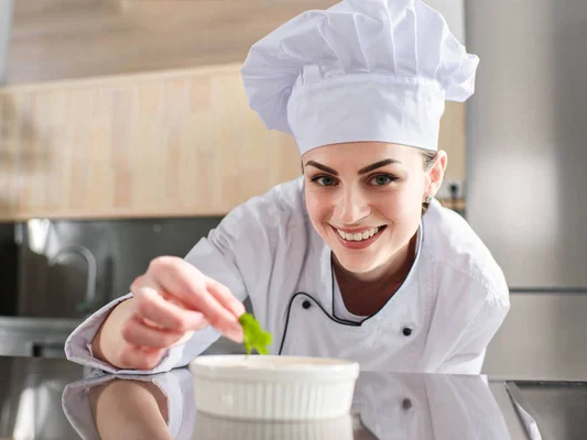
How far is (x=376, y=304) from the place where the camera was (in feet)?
3.62

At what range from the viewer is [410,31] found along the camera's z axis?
0.89 m

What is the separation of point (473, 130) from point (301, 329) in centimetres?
119

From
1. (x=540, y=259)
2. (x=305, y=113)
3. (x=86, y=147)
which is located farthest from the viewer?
(x=86, y=147)

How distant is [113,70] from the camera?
2.51 meters

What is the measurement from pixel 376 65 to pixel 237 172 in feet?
4.39

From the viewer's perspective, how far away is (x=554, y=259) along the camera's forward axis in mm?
1940

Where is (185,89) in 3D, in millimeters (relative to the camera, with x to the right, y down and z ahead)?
(-379, -459, 2322)

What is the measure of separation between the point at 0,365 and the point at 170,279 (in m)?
0.33

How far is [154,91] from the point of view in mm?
2360

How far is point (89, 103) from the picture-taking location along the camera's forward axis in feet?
7.96

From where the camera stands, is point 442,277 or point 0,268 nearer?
point 442,277

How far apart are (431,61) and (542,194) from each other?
1.18 m

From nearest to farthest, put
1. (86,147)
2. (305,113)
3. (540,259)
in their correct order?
(305,113) < (540,259) < (86,147)

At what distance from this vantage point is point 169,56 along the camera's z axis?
2.46 meters

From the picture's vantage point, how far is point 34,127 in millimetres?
2495

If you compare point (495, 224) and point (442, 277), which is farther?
point (495, 224)

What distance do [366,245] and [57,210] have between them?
179 centimetres

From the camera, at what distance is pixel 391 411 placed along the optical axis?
0.50 m

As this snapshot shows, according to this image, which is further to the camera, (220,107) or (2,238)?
(2,238)

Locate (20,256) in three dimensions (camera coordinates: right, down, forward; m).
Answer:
(-1.09, 0.15, 2.62)

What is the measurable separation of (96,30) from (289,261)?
1833 millimetres

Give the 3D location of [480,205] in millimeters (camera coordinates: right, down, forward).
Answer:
(564, -45, 2004)
